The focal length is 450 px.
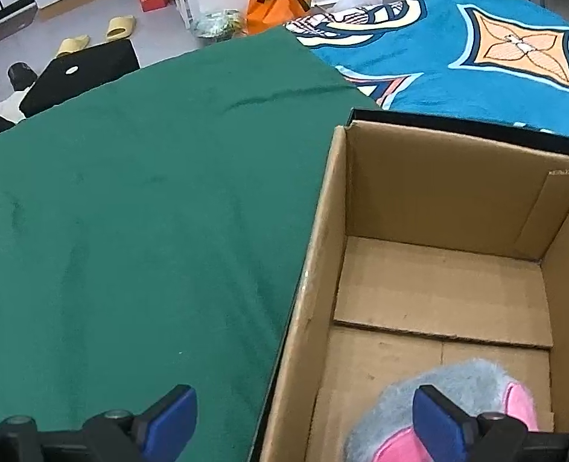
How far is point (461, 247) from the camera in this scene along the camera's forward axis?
0.928 ft

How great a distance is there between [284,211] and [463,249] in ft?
0.458

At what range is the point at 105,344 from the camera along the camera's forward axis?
0.297 m

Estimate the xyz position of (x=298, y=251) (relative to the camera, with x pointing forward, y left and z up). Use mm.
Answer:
(325, -10, -14)

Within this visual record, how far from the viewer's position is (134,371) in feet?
0.918

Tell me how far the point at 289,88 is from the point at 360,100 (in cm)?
7.7

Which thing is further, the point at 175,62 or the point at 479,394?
the point at 175,62

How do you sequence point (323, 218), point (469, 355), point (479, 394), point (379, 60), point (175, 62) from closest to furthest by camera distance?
point (479, 394), point (323, 218), point (469, 355), point (379, 60), point (175, 62)

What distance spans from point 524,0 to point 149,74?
56.4cm

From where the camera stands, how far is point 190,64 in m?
0.523

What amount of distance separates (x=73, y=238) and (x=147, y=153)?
0.369 ft

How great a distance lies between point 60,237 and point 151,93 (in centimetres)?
21.2

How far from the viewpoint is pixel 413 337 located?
253mm

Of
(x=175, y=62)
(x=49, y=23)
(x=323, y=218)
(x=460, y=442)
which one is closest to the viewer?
(x=460, y=442)

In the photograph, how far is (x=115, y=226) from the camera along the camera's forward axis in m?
0.371

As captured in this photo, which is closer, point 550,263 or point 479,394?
point 479,394

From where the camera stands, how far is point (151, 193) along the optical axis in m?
0.389

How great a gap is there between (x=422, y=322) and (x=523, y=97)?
12.06 inches

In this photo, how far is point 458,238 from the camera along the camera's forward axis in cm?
27.9

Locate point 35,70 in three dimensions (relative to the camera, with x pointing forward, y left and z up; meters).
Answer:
(1.690, 1.101, 0.740)

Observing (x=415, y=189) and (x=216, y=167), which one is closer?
(x=415, y=189)

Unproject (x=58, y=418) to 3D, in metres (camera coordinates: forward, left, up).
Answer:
(0.262, 0.159, -0.124)

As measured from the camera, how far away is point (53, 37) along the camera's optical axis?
1.903 m
